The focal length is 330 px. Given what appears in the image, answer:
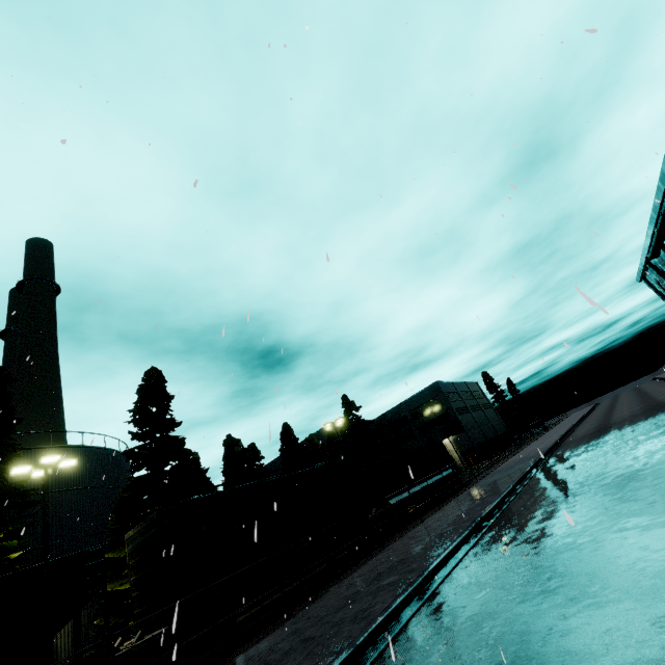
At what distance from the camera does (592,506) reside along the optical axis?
31.4ft

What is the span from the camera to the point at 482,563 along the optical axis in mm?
9102

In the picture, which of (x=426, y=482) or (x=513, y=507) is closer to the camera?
(x=513, y=507)

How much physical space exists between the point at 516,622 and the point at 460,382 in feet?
234

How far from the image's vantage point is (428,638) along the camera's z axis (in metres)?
6.43

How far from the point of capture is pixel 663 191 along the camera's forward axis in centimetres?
3081

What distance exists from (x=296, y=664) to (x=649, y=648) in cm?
672

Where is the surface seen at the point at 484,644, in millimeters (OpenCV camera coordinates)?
(2470, 5066, 5395)

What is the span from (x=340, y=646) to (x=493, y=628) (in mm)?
3401

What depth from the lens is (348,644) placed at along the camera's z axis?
7.01 m

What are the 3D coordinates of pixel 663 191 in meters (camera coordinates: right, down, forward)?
(30.67, -13.05, 30.81)

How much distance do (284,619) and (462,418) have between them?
55.3 metres

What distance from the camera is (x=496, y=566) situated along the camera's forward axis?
8.44 metres

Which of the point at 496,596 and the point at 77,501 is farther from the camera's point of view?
the point at 77,501

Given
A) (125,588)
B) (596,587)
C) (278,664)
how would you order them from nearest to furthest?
(596,587) → (278,664) → (125,588)

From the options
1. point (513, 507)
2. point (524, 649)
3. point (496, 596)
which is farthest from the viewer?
point (513, 507)

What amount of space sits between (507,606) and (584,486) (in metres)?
8.29

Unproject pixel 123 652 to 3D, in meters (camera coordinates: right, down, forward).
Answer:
(-5.91, 9.02, 9.39)

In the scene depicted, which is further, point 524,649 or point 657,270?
point 657,270

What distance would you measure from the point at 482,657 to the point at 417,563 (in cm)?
648

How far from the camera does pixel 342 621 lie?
8.70 m

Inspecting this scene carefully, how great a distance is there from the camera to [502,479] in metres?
22.0

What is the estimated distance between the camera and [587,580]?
5.88 meters
